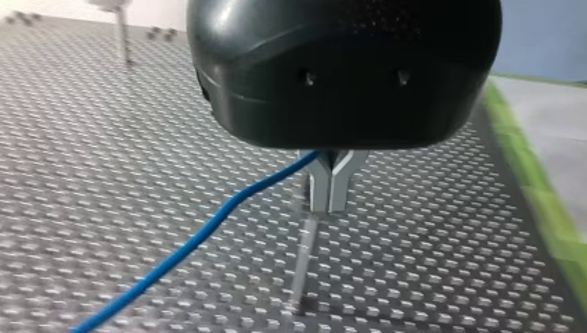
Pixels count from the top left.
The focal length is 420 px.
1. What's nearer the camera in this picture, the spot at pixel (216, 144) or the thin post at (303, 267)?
thin post at (303, 267)
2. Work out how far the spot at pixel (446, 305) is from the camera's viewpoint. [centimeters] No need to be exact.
35
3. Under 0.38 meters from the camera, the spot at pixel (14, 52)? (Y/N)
N
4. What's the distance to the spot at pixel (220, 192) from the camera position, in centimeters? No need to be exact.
44
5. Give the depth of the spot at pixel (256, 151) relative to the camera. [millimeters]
499
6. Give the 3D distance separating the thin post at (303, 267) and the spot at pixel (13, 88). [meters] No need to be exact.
0.49
